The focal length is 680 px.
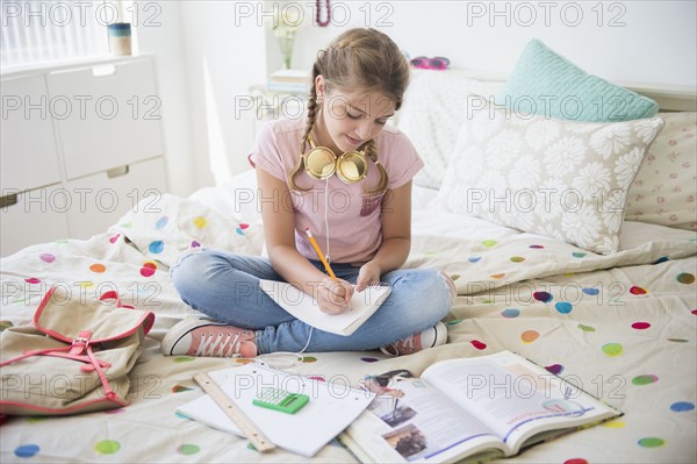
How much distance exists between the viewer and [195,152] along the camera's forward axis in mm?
3242

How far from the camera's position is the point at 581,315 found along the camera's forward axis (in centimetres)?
142

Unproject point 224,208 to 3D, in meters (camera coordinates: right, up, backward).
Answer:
(-0.37, 0.07, -2.00)

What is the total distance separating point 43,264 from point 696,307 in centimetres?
144

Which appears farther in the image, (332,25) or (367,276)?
(332,25)

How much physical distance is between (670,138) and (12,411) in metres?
1.73

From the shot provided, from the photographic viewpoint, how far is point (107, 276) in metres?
1.54

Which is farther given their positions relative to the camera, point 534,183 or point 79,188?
point 79,188

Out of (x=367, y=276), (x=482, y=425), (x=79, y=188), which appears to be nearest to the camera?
(x=482, y=425)

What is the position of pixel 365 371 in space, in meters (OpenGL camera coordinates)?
(0.03, -0.25, -1.23)

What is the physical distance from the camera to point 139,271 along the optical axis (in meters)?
1.58

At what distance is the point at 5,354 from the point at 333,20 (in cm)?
194

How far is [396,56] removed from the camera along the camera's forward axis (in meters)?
1.34

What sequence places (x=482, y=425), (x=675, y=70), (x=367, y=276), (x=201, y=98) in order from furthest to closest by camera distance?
(x=201, y=98) > (x=675, y=70) > (x=367, y=276) > (x=482, y=425)

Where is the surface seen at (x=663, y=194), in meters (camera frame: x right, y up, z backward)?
(0.86, 0.10, -1.86)

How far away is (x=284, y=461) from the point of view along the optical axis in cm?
97

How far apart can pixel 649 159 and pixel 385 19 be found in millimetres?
1121

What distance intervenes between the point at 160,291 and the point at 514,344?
76cm

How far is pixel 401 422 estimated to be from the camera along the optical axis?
1.04m

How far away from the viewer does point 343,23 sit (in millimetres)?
2645

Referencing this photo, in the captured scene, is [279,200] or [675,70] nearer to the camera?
[279,200]

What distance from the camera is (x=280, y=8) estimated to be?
2756 millimetres

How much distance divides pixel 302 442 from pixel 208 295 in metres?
0.45
